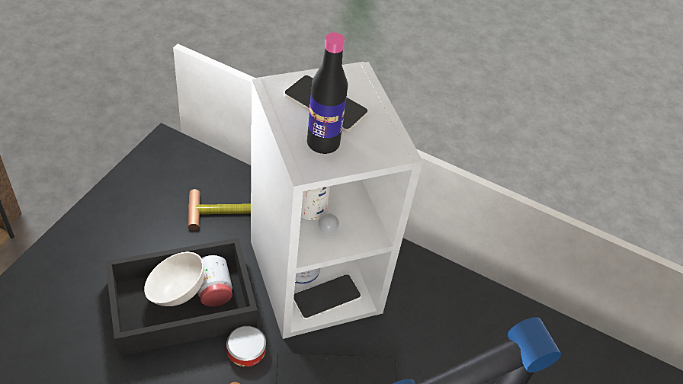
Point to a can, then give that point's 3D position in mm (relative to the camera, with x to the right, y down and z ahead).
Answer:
(246, 346), at (-204, 331, 1593)

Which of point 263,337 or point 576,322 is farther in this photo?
point 576,322

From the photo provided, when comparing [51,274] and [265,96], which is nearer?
[265,96]

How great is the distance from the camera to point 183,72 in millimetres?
2010

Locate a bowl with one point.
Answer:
[175,280]

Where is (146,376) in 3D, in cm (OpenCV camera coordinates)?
(-41.0, 38.8, 156.4)

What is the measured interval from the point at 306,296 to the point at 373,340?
0.183m

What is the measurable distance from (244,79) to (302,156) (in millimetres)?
671

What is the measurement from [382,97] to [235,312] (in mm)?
564

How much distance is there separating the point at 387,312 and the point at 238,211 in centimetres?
44.8

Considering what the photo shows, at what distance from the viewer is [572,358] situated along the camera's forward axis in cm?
169.0

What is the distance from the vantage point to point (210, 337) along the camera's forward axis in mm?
1637

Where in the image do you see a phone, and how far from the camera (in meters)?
(326, 296), 1.704 meters

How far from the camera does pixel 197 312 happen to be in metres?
1.672

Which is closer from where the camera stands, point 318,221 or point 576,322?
point 318,221

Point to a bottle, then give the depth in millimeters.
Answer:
(328, 98), 1216 millimeters

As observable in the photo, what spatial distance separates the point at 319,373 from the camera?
157.0cm

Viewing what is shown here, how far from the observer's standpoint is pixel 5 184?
104.38 inches

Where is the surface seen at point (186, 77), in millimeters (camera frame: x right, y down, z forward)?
(-422, -312, 2019)

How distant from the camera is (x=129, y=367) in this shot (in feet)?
5.161

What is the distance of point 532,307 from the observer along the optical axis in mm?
1770
